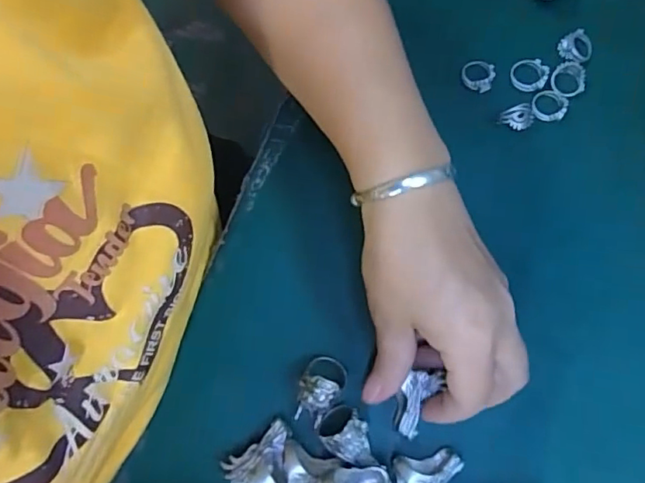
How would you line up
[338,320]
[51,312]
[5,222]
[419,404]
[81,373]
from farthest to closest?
[338,320], [419,404], [81,373], [51,312], [5,222]

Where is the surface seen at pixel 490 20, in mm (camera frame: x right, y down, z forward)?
(116, -154, 350)

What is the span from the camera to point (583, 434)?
305mm

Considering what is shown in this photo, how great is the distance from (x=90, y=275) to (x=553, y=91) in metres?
0.291

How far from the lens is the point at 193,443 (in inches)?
12.40

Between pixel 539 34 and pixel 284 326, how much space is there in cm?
25.5

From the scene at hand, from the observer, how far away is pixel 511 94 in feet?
1.102

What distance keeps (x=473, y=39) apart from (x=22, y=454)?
13.09 inches

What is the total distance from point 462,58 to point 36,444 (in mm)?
311

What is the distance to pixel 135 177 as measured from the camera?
198 mm

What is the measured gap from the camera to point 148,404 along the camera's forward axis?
303 millimetres

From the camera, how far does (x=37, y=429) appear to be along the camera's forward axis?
20.2 cm

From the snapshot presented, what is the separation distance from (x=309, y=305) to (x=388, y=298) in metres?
0.087

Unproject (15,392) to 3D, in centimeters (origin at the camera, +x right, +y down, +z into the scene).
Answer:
(-10.2, 5.0, 18.9)

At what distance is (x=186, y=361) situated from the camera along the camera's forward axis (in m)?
0.326

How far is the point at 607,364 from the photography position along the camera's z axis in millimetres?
307

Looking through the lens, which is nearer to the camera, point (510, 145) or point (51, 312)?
point (51, 312)

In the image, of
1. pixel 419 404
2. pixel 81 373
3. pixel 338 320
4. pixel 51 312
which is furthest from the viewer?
pixel 338 320

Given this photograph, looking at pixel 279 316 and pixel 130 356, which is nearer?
pixel 130 356

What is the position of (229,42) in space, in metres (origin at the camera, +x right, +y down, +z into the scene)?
(-0.075, -0.163, 0.429)

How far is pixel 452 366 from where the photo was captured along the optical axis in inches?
9.76

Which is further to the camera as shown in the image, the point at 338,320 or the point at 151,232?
the point at 338,320
